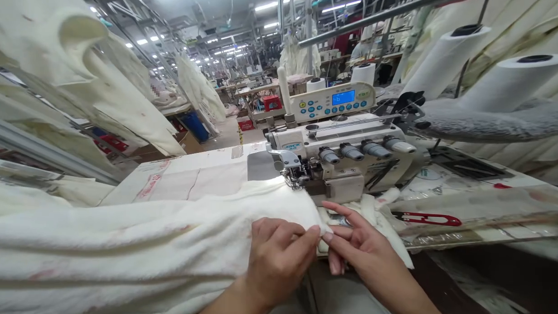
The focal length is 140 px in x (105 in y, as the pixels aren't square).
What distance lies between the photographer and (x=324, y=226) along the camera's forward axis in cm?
20.8

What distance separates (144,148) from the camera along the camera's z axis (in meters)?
1.544

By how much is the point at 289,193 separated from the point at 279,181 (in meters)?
0.038

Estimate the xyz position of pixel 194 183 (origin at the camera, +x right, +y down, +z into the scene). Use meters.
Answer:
(-0.310, 0.128, 0.484)

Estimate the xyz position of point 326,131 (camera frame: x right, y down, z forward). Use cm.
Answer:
(7.8, -5.9, 25.2)

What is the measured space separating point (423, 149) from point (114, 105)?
953 millimetres

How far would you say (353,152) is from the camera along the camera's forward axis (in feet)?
0.747

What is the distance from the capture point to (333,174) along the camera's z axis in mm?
283

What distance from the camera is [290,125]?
244 mm

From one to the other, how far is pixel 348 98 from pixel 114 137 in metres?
6.277

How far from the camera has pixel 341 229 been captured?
0.211 metres

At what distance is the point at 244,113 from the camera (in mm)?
2464

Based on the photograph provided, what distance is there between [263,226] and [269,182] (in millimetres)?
115

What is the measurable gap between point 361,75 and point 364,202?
1.482ft

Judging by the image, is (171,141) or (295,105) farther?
(171,141)

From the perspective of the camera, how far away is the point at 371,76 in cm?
43.9

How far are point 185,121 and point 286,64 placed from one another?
6.606ft

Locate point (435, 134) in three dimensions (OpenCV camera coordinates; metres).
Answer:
(0.314, -0.063, 0.333)

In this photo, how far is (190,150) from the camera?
63.90 inches
